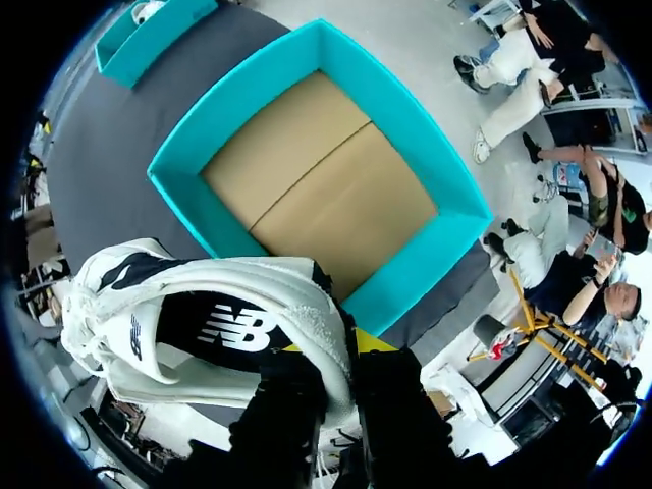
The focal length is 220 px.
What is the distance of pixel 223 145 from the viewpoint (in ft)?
0.963

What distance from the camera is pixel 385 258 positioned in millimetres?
384

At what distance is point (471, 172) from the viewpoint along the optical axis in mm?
1166

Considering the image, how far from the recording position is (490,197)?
1.225 metres

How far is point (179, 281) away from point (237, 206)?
278mm

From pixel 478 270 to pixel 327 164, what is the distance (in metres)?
0.407

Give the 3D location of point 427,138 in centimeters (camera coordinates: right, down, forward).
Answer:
(11.1, -14.7, 23.6)

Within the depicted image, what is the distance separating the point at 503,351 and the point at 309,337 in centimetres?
187.8

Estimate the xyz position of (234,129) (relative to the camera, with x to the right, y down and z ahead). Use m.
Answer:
(-0.177, -0.200, 0.280)

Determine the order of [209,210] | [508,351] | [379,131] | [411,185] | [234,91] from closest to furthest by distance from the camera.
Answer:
1. [234,91]
2. [209,210]
3. [379,131]
4. [411,185]
5. [508,351]

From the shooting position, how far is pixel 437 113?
1048 millimetres

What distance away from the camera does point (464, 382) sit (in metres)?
1.310

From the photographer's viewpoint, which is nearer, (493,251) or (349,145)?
(349,145)

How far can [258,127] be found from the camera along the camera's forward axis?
0.970 ft

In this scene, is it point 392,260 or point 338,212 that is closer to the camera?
point 338,212

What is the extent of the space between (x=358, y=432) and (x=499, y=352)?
64.06 inches

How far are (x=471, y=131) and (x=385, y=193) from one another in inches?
51.26

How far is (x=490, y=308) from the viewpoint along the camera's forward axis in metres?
1.451

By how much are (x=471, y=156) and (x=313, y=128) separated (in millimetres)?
1303

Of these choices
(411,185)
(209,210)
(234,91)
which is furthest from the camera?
(411,185)

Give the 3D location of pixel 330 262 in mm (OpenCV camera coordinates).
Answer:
(-20, 20, 371)

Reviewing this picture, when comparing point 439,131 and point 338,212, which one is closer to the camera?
point 439,131

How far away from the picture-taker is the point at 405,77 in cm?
96.8
